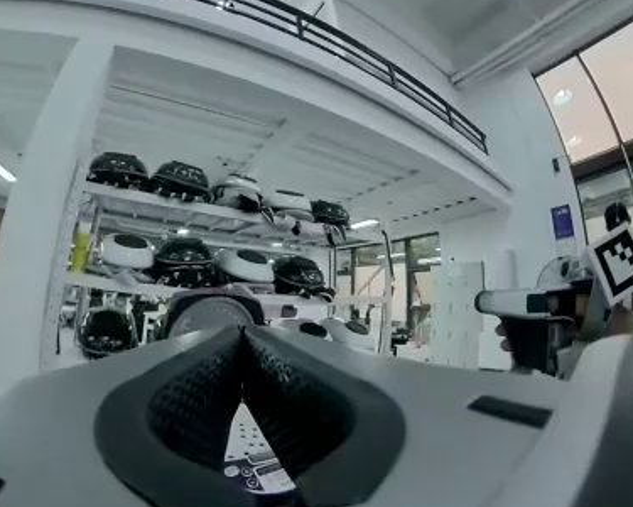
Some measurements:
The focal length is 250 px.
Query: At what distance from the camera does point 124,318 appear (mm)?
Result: Approximately 1127 millimetres
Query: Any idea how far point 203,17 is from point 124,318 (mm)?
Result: Approximately 1824 millimetres
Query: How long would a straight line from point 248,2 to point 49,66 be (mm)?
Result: Approximately 1786 millimetres
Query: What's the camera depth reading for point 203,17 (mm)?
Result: Approximately 989 millimetres
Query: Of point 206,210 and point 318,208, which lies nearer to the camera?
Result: Point 206,210
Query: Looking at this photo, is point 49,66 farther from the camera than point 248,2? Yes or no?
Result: No
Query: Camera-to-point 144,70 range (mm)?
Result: Approximately 1001 millimetres
